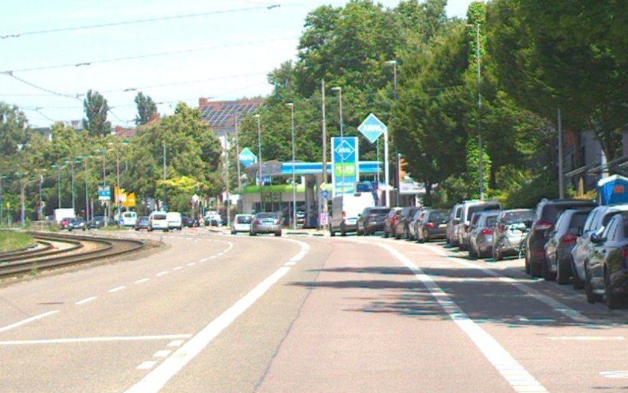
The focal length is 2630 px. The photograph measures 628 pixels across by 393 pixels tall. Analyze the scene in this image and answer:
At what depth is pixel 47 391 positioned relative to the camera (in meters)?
22.2

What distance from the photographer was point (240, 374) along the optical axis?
2412cm

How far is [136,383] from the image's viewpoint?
2318cm

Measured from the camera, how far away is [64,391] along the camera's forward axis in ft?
72.8

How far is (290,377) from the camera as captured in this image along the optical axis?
23766 mm

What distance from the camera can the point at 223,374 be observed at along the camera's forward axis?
24.1 m

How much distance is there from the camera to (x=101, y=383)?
23.2m
